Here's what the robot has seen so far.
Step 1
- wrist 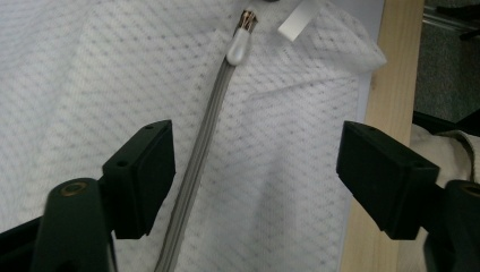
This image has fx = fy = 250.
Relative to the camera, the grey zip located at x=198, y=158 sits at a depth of 5.8 inches.
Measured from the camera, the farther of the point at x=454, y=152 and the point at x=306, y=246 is the point at x=454, y=152.
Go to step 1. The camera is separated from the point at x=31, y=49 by 6.1 inches.
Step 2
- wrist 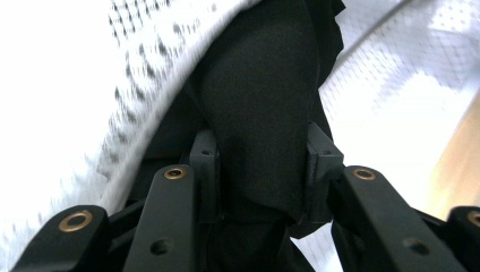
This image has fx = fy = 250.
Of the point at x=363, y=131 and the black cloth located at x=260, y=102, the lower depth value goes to the black cloth located at x=260, y=102.
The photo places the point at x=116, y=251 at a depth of 2.4 inches.
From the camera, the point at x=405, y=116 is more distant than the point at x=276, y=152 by 4.6 inches.
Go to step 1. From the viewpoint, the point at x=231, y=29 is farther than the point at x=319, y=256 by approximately 0.9 inches.
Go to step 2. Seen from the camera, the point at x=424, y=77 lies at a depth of 8.1 inches.
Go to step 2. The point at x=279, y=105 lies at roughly 3.1 inches from the camera.
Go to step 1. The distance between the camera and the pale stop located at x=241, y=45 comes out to 6.3 inches.
